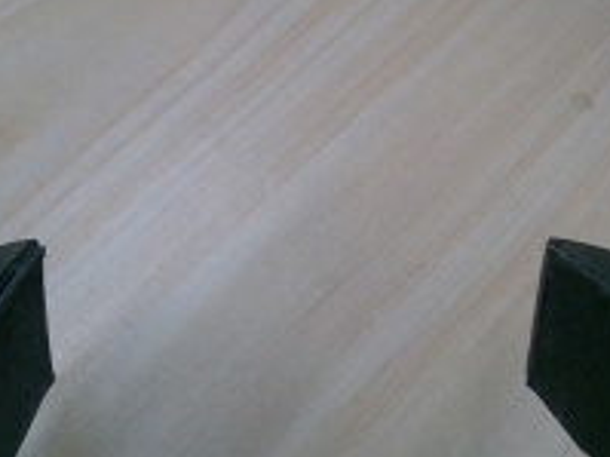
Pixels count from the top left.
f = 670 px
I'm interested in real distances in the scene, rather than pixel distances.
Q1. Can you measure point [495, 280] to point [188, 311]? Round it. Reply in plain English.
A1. Somewhere around 3 inches.

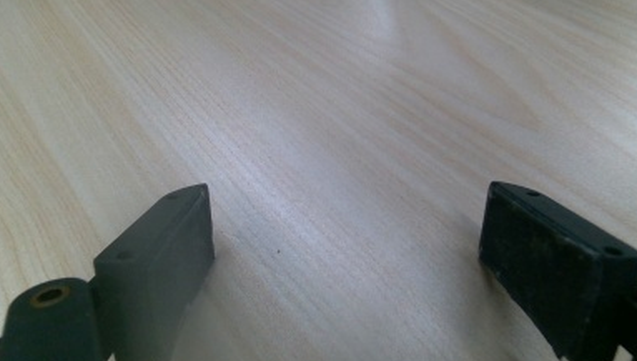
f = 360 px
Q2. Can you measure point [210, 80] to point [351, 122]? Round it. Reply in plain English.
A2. Somewhere around 2 inches.

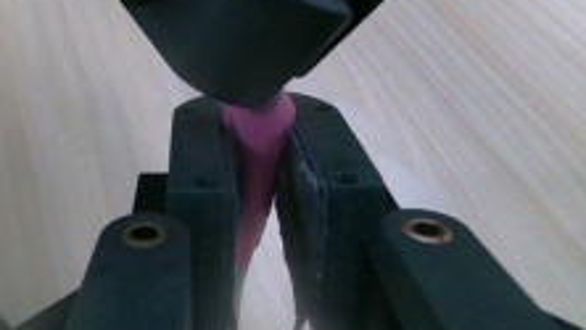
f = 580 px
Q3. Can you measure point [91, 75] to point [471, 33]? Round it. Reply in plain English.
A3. Somewhere around 7 inches.

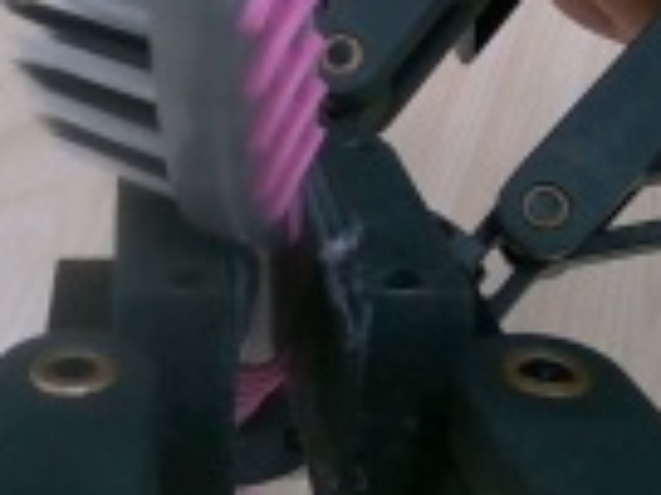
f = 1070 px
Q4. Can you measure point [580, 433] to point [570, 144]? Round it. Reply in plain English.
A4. Somewhere around 2 inches.

